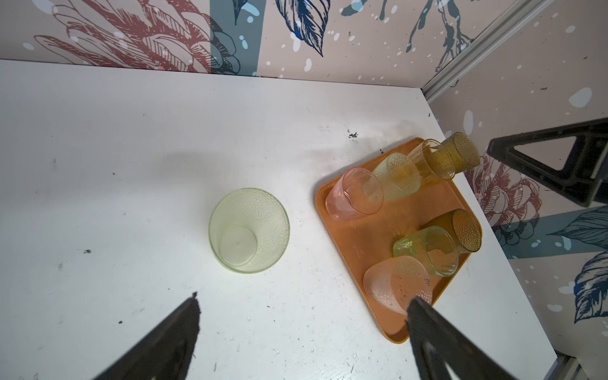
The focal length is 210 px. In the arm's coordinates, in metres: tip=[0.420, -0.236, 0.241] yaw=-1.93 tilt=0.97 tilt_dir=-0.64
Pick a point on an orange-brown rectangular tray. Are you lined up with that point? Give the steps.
Orange-brown rectangular tray: at (364, 238)
Going straight down, the gripper lands at: (235, 300)
Offset right in the image ≈ 0.214 m
Offset up in the image ≈ 0.093 m
Image right, in the arm's axes = (cos(yaw), sin(yaw)) = (cos(-1.93), sin(-1.93)) = (-0.352, -0.936)
Image up, in the arm's axes = (-sin(yaw), cos(yaw)) = (0.936, -0.352)
Move = offset right · image right + offset up · image up = 0.214 · (-0.352, -0.936) + 0.093 · (0.936, -0.352) = (0.012, -0.233) m
Goal = tip + move = (0.420, -0.236) + (0.012, -0.233) = (0.432, -0.469) m
Length of the move = √(0.012² + (-0.233)²) = 0.233 m
Lined up (within 0.02 m)? 0.233 ≥ 0.02, so no
